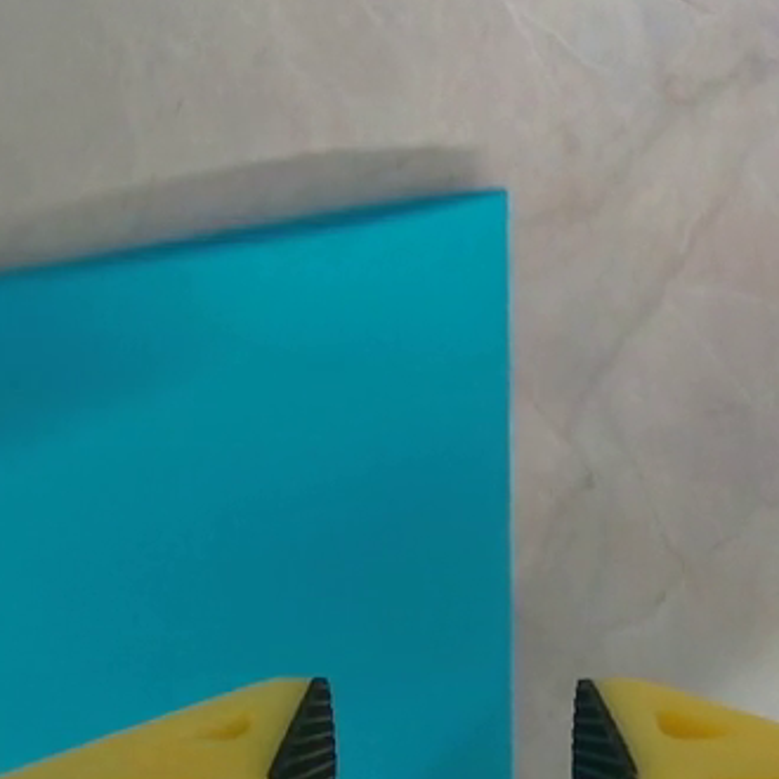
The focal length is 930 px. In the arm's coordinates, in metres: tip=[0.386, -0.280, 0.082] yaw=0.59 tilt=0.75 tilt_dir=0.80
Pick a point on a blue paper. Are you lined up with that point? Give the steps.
Blue paper: at (208, 466)
Spot straight below the gripper: (183, 530)
Error right in the image ≈ 0.005 m
Error up in the image ≈ 0.009 m
Image right, in the arm's axes = (cos(yaw), sin(yaw)) = (cos(0.59), sin(0.59)) = (0.831, 0.556)
Image up, in the arm's axes = (-sin(yaw), cos(yaw)) = (-0.556, 0.831)
Move = error right × image right + error up × image up = 0.005 × (0.831, 0.556) + 0.009 × (-0.556, 0.831) = (-0.001, 0.010) m
Goal = tip + move = (0.386, -0.280) + (-0.001, 0.010) = (0.385, -0.270) m
Distance to move = √((-0.001)² + 0.010²) = 0.010 m
Lined up (within 0.02 m)? 0.010 < 0.02, so yes
